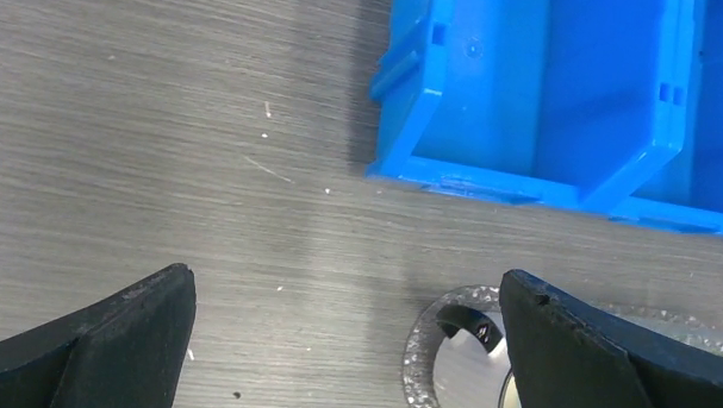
Input: Between pixel (103, 363) and pixel (466, 76), which is nearer the lens?
Output: Pixel (103, 363).
Input: checking depth order, pixel (509, 388) or pixel (99, 12) nearer the camera?
Output: Pixel (509, 388).
Input: Work out how far pixel (416, 44) is from the camera's viewpoint. I need it in m.
Output: About 0.274 metres.
Input: the depth at pixel (197, 79)? I need it in m.
Output: About 0.333 metres.
